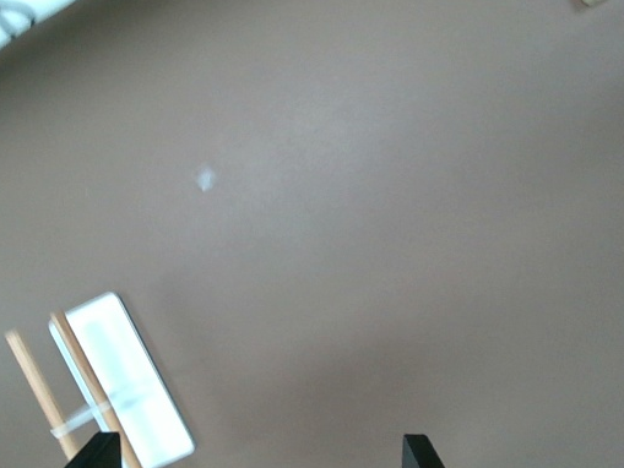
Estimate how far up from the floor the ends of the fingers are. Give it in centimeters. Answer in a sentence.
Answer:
To bring its tips level with the floor, the hand must descend 45.7 centimetres.
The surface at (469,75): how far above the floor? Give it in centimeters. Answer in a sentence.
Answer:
Measured up from the floor, the surface at (469,75) is at 0.0 centimetres.
